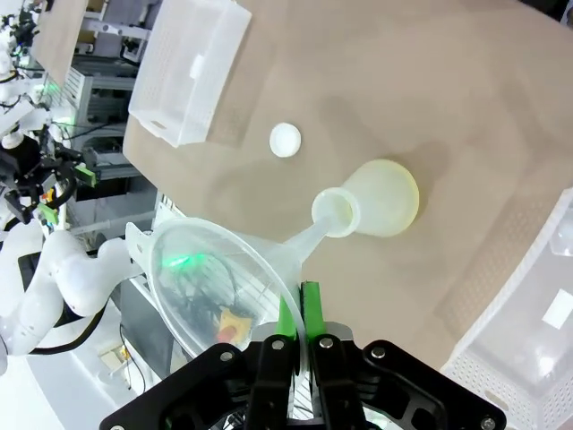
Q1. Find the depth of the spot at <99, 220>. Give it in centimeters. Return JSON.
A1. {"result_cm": 282.5}

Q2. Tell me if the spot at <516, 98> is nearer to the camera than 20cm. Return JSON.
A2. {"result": false}

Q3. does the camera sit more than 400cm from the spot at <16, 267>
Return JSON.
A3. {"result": false}

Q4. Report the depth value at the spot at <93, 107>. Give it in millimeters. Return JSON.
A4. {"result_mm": 1826}

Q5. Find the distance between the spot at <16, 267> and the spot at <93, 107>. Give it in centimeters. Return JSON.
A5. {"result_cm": 211.0}

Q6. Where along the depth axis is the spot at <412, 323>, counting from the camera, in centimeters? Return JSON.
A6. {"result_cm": 44.0}

